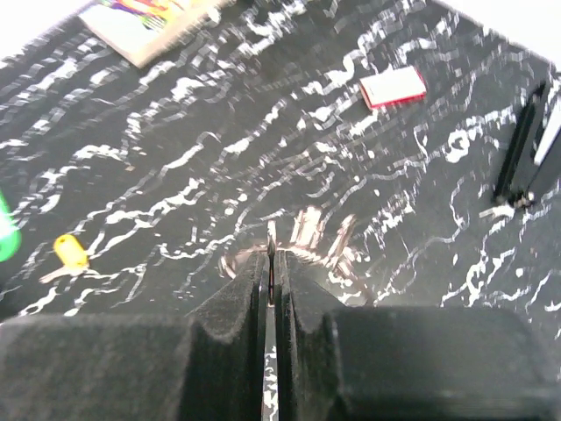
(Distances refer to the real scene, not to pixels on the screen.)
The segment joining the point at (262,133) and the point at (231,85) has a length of 8.9 centimeters.
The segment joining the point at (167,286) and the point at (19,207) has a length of 21.8 centimeters.
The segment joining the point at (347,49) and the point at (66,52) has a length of 41.0 centimeters.
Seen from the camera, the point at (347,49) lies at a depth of 45.7 centimeters.
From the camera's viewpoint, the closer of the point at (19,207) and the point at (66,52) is the point at (19,207).
